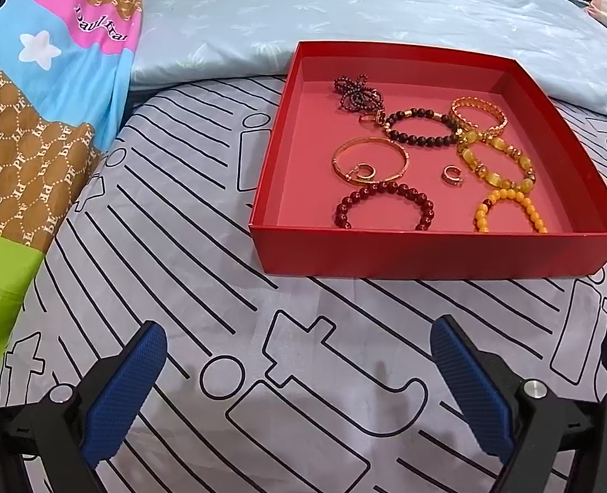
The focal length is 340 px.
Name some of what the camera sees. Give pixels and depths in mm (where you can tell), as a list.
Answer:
- dark red bracelet [381,204]
- gold chain [478,115]
- black bracelet [417,126]
- red box [440,253]: 172 mm
- yellow-green bracelet [498,162]
- striped sheet [196,284]: 208 mm

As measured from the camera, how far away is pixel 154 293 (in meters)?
0.205

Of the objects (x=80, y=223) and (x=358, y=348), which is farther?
(x=80, y=223)

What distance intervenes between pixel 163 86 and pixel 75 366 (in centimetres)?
32.4

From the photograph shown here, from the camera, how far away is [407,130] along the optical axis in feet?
0.920

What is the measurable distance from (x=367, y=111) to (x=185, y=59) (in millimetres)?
213

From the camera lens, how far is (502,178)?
0.235m

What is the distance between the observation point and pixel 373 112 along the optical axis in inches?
11.65

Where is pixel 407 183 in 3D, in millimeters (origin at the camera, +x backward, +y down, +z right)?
(-245, -47, 79)

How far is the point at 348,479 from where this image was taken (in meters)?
0.140

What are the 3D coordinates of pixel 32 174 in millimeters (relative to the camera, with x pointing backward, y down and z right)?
(-261, -68, -276)

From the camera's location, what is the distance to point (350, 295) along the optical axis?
0.197 meters

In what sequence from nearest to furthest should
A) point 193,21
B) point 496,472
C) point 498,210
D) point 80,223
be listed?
point 496,472 < point 498,210 < point 80,223 < point 193,21

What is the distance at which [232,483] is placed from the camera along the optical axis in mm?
141

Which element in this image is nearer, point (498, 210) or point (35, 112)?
point (498, 210)

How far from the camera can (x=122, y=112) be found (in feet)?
1.105

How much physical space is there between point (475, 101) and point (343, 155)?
0.167m

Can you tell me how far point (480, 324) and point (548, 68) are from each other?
356mm
